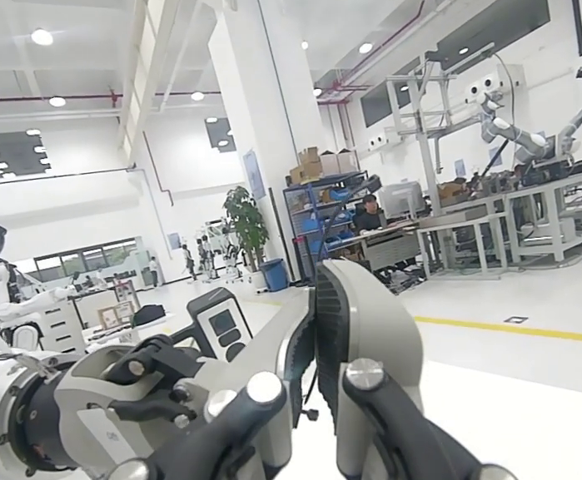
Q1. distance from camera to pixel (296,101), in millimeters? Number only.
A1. 5089

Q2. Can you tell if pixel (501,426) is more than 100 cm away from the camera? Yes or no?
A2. No.

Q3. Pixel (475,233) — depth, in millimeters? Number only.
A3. 3631

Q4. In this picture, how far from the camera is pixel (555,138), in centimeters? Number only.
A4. 350.8

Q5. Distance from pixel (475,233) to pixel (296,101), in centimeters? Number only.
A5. 285.9

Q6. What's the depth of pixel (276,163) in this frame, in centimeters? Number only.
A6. 499.0

